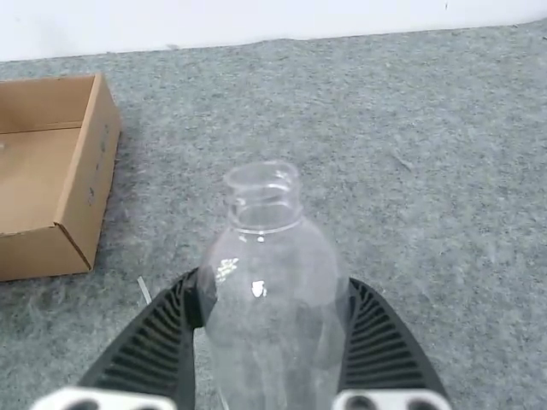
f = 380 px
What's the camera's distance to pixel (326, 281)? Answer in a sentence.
Its depth is about 0.114 m.
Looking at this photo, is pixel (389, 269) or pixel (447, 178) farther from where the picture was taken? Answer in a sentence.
That would be pixel (447, 178).
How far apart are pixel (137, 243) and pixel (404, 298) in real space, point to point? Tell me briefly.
0.187 m
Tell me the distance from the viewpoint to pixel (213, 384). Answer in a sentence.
The depth is 0.214 m.
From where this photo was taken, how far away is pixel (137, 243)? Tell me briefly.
Looks like 0.276 m.
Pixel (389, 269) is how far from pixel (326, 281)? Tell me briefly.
approx 0.162 m
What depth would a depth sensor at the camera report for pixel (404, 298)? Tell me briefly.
About 0.250 m.
